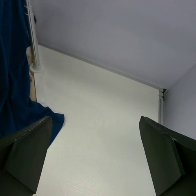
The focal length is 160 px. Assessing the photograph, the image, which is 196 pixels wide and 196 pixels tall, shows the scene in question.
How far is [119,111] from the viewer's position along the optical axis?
664mm

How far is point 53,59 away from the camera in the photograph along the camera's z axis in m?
0.72

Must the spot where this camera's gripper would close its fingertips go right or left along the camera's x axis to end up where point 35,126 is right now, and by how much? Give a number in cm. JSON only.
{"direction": "left", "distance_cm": 4.2}

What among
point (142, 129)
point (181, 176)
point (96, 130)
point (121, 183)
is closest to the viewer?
point (181, 176)

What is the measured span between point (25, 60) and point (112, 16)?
35.3cm

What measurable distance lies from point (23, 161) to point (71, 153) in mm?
458

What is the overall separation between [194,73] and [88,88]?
1.430 feet

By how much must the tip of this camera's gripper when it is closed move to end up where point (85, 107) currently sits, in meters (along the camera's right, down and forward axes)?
(-0.046, 0.016, 0.483)

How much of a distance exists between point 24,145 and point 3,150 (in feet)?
0.07

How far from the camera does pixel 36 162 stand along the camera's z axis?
112 mm

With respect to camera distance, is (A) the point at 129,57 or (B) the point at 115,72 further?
(B) the point at 115,72

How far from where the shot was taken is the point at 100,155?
547 millimetres

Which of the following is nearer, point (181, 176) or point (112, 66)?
point (181, 176)

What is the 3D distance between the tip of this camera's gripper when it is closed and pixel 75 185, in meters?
0.41

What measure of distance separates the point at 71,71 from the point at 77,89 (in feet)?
0.34

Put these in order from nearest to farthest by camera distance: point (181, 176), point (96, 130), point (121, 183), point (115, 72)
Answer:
point (181, 176)
point (121, 183)
point (96, 130)
point (115, 72)

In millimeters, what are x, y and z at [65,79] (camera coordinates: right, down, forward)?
(-137, -77, 677)

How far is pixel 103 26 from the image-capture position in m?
0.64

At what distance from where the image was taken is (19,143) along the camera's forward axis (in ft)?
0.29

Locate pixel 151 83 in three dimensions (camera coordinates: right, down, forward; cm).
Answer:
(26.6, -7.4, 80.7)

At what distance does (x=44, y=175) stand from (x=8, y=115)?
0.21m

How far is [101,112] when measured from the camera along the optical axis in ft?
2.10

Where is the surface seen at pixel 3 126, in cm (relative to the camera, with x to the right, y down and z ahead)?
(-28.4, 8.4, 47.4)

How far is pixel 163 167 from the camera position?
0.10 metres

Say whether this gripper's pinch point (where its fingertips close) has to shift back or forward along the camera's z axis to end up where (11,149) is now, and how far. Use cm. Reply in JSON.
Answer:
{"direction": "back", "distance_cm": 6.9}

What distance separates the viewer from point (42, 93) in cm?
59.3

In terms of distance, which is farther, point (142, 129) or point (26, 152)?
point (142, 129)
